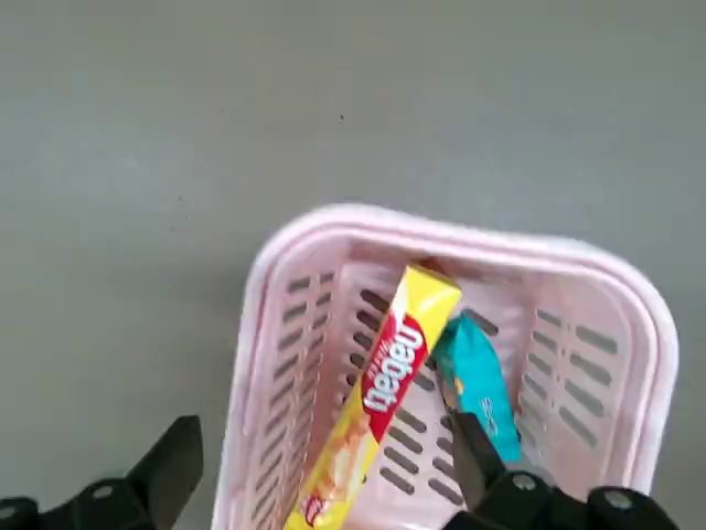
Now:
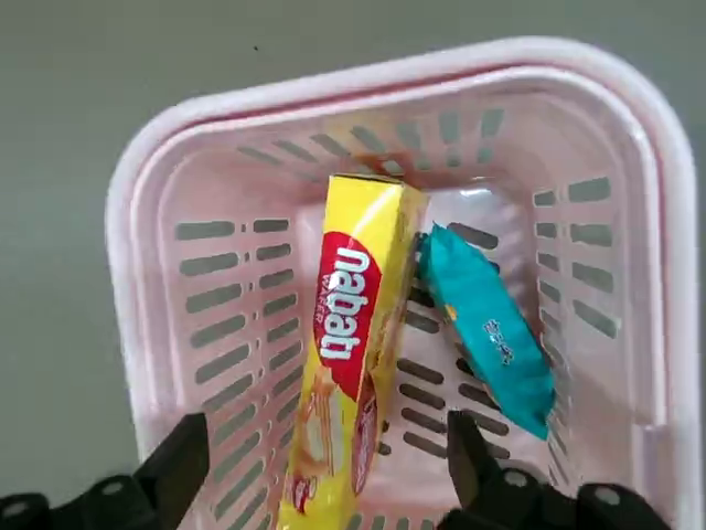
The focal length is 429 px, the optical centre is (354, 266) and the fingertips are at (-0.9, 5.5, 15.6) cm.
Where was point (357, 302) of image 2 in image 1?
[404, 370]
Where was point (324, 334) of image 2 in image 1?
[372, 387]
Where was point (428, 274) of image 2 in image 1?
[448, 351]
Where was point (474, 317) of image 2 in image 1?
[476, 393]
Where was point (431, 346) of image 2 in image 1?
[425, 401]
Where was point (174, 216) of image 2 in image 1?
[292, 276]
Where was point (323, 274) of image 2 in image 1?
[383, 341]
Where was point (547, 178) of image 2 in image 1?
[559, 306]
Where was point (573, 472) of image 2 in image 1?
out of view
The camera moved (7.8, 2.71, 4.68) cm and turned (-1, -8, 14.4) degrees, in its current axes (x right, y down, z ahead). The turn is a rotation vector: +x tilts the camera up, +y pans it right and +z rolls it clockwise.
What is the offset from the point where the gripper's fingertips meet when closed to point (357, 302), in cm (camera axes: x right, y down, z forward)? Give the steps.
In image 1: (404, 370)
Lens distortion: small
Corrected for the turn = (404, 370) rotated by (1, 8, -14.4) degrees = (490, 342)
Disparity in x = 490 - 357 = 133 px
Pixels from centre = 490 - 354 = 136 px
Depth = (focal length * move right - pixels from centre * move ahead) / disparity = (429 * 7.8 - 136 * 4.68) / 133 = (3346.2 - 636.48) / 133 = 2709.72 / 133 = 20.4 cm
Right of the camera = (x - centre x) * depth / focal length = (357 - 354) * 20.4 / 429 = 0.1 cm
Down from the camera = (y - centre y) * depth / focal length = (302 - 266) * 20.4 / 429 = 1.7 cm
Offset = (right, down, depth) - fingertips = (0.1, 1.7, 20.4) - (-0.9, 5.5, 15.6) = (1.0, -3.8, 4.8) cm
Between the fingers? no
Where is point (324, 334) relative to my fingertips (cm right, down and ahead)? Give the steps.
In image 1: (372, 387)
Lens distortion: small
Corrected for the turn = (372, 387) rotated by (1, 8, -14.4) degrees = (461, 365)
Disparity in x = 461 - 324 = 137 px
Pixels from centre = 461 - 354 = 107 px
Depth = (focal length * move right - pixels from centre * move ahead) / disparity = (429 * 7.8 - 107 * 4.68) / 137 = (3346.2 - 500.76) / 137 = 2845.44 / 137 = 20.8 cm
Right of the camera = (x - centre x) * depth / focal length = (324 - 354) * 20.8 / 429 = -1.5 cm
Down from the camera = (y - centre y) * depth / focal length = (334 - 266) * 20.8 / 429 = 3.3 cm
Offset = (right, down, depth) - fingertips = (-1.5, 3.3, 20.8) - (-0.9, 5.5, 15.6) = (-0.6, -2.2, 5.2) cm
Between the fingers? no
